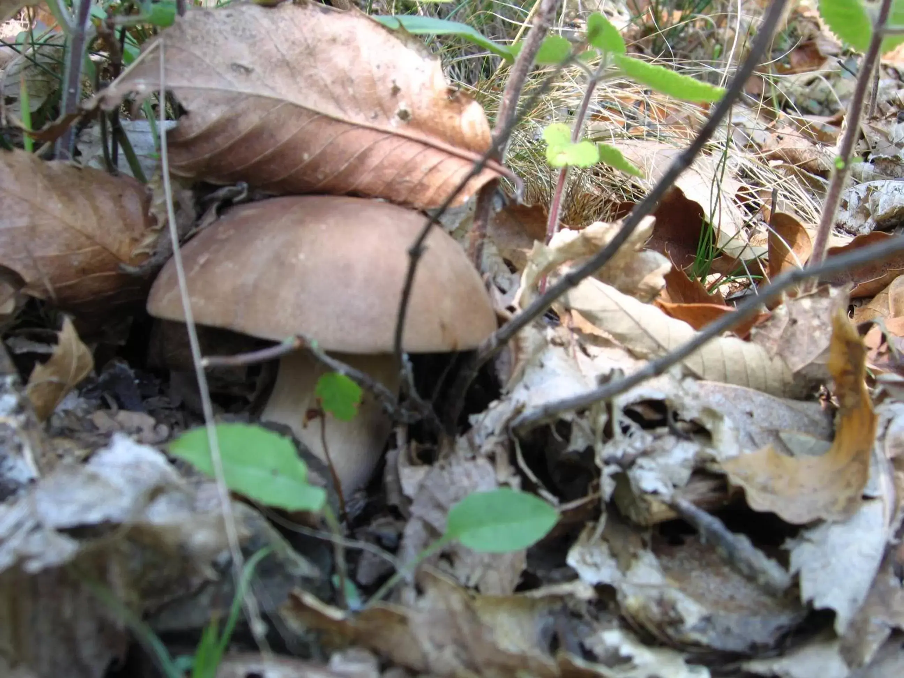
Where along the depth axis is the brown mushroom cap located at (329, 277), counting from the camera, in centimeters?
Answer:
27.0 cm
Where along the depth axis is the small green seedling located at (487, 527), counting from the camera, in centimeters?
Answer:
23.6 cm
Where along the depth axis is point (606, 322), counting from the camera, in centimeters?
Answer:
34.0 cm
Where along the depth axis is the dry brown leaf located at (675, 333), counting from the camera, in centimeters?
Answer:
33.6 cm
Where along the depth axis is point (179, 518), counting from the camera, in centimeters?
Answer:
22.9 cm
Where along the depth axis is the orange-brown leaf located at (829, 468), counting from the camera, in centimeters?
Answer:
28.7 cm
